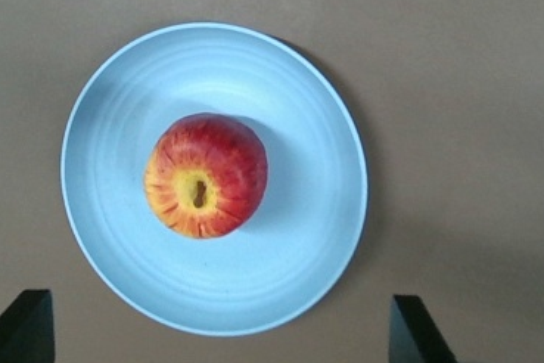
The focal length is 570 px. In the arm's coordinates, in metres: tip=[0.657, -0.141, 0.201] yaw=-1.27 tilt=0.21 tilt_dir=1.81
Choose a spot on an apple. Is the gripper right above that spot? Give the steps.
Apple: pixel (204, 176)
Going straight down, the gripper lands at: (309, 186)
Gap right in the picture ~ -0.050 m
Gap up in the picture ~ 0.015 m
Picture right, in the arm's axes = (cos(yaw), sin(yaw)) = (cos(-1.27), sin(-1.27)) = (0.296, -0.955)
Picture up, in the arm's axes = (-sin(yaw), cos(yaw)) = (0.955, 0.296)
Move = gap right * picture right + gap up * picture up = -0.050 * (0.296, -0.955) + 0.015 * (0.955, 0.296) = (0.000, 0.052) m
New position = tip + move = (0.657, -0.141) + (0.000, 0.052) = (0.657, -0.089) m
Distance to move = sqrt(0.000**2 + 0.052**2) = 0.052 m
Lined up (within 0.02 m)? 0.052 >= 0.02, so no
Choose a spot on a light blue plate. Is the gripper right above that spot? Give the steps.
Light blue plate: pixel (283, 269)
Going straight down, the gripper lands at: (309, 186)
Gap right in the picture ~ -0.017 m
Gap up in the picture ~ -0.054 m
Picture right, in the arm's axes = (cos(yaw), sin(yaw)) = (cos(-1.27), sin(-1.27)) = (0.296, -0.955)
Picture up, in the arm's axes = (-sin(yaw), cos(yaw)) = (0.955, 0.296)
Move = gap right * picture right + gap up * picture up = -0.017 * (0.296, -0.955) + (-0.054) * (0.955, 0.296) = (-0.057, 0.000) m
New position = tip + move = (0.657, -0.141) + (-0.057, 0.000) = (0.600, -0.141) m
Distance to move = sqrt((-0.057)**2 + 0.000**2) = 0.057 m
Lined up (within 0.02 m)? 0.057 >= 0.02, so no
